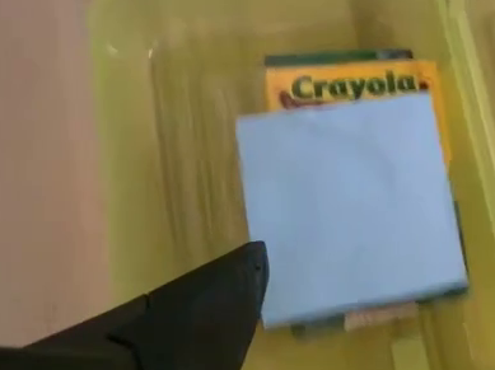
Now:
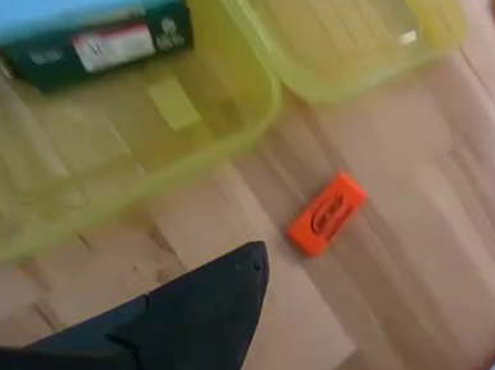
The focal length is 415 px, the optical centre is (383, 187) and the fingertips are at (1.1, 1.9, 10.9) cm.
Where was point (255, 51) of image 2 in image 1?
out of view
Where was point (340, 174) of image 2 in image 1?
out of view
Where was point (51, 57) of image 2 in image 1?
[320, 325]
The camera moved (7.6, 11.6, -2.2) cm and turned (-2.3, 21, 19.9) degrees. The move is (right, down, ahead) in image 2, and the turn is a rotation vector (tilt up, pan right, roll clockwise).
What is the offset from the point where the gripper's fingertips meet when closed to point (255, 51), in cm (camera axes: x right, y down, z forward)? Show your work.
Match in image 1: out of view, so can't triangulate
Estimated depth ≈ 19.2 cm
Right of the camera = (x − centre x) × depth ÷ focal length = (255 − 383) × 19.2 ÷ 415 = -5.9 cm
Down from the camera = (y − centre y) × depth ÷ focal length = (51 − 187) × 19.2 ÷ 415 = -6.3 cm
From the fingertips = (right, down, depth) − fingertips = (-5.9, -6.3, 19.2) − (1.1, 1.9, 10.9) = (-7.0, -8.2, 8.3) cm
If I closed now, would that point be between the fingertips? no
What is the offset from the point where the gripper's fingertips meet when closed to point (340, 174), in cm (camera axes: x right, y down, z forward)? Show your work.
Match in image 1: out of view, so can't triangulate
Estimated depth ≈ 22.8 cm
Right of the camera = (x − centre x) × depth ÷ focal length = (340 − 383) × 22.8 ÷ 415 = -2.4 cm
Down from the camera = (y − centre y) × depth ÷ focal length = (174 − 187) × 22.8 ÷ 415 = -0.7 cm
From the fingertips = (right, down, depth) − fingertips = (-2.4, -0.7, 22.8) − (1.1, 1.9, 10.9) = (-3.5, -2.6, 11.9) cm
If I closed now, would that point be between the fingertips? no
